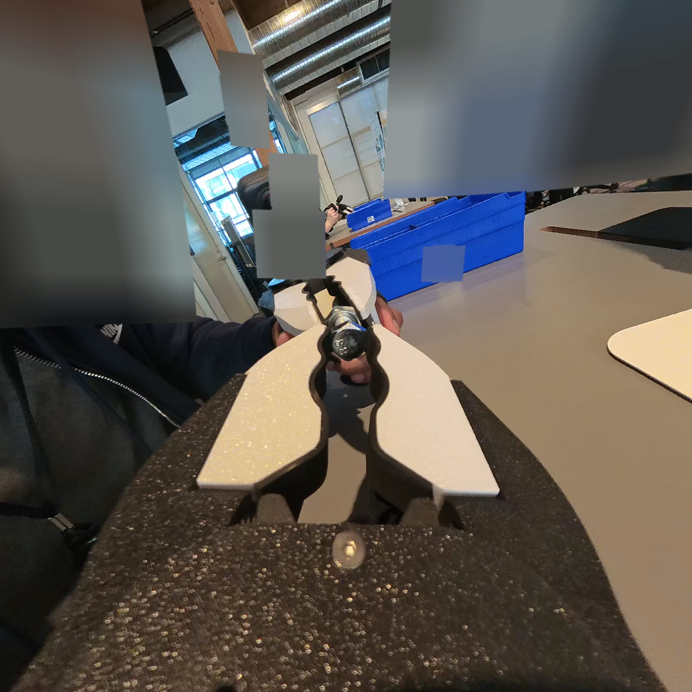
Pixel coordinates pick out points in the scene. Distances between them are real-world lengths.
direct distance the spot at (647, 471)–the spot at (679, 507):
2.0 cm
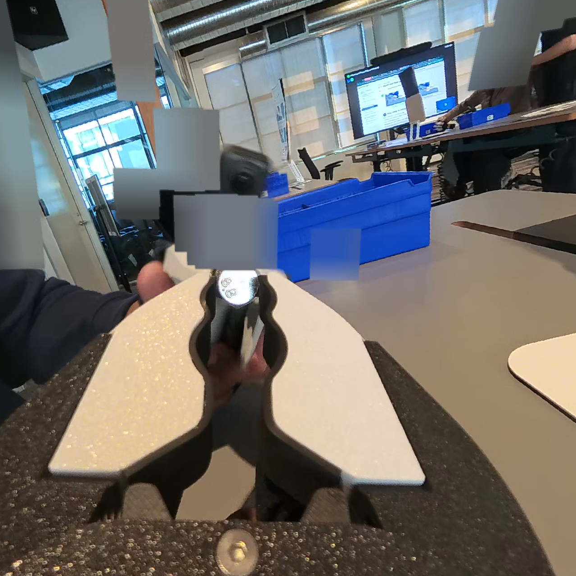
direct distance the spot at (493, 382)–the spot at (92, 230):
452.0 cm
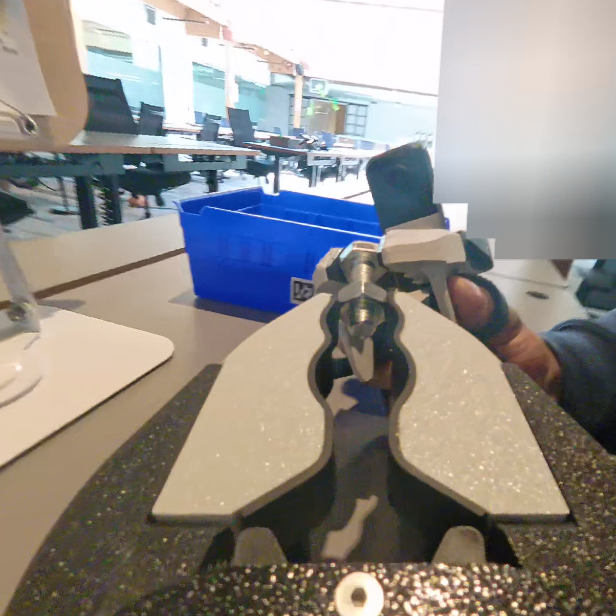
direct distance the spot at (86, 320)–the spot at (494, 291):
35.3 cm
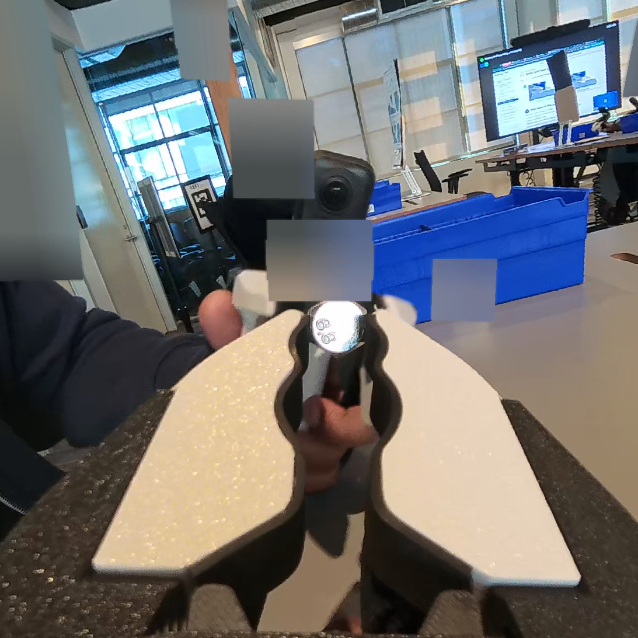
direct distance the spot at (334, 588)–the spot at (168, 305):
453.1 cm
